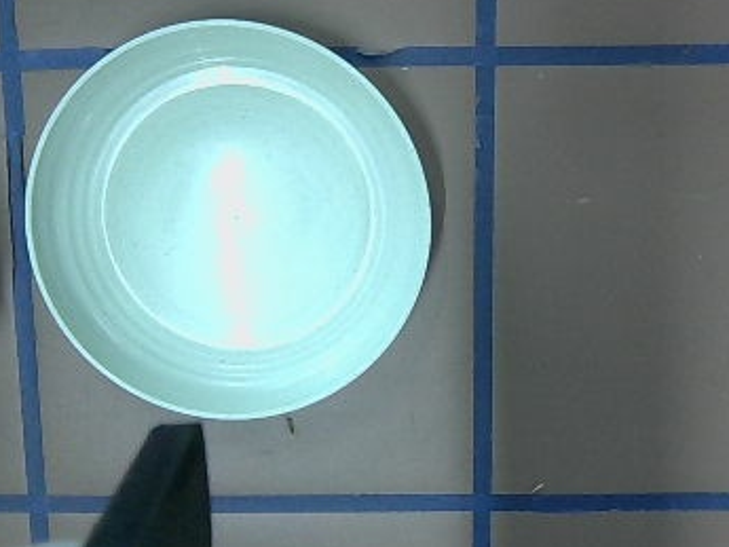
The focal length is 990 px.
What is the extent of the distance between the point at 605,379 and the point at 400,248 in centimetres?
13.0

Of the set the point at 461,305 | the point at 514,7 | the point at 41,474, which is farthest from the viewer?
the point at 41,474

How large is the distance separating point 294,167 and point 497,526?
22.0 centimetres

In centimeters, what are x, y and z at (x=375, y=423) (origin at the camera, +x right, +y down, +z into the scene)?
(0.6, 7.9, 52.9)

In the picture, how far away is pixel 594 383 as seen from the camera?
1.692 feet

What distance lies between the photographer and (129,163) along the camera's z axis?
0.500 meters

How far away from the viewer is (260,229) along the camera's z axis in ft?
1.651

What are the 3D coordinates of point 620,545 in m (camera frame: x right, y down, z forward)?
(0.138, 0.146, 0.535)

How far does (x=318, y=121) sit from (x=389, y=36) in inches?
2.16

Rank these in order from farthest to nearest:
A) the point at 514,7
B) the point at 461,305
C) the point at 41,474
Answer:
the point at 41,474
the point at 461,305
the point at 514,7

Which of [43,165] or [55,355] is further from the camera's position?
[55,355]

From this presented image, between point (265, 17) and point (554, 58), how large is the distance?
145 mm

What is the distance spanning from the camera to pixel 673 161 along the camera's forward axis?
487 mm

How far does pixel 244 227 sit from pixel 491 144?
0.431ft

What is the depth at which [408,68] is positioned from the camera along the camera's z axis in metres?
0.486

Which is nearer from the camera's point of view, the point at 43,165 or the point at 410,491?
the point at 43,165

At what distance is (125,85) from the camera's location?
483mm

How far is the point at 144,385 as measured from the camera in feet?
1.676

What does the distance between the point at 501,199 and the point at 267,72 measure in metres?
0.133

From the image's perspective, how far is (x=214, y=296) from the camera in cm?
51.2

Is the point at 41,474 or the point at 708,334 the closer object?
the point at 708,334

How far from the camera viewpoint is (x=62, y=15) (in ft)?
1.616

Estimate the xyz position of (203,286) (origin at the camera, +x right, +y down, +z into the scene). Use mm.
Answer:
(-81, 6, 511)
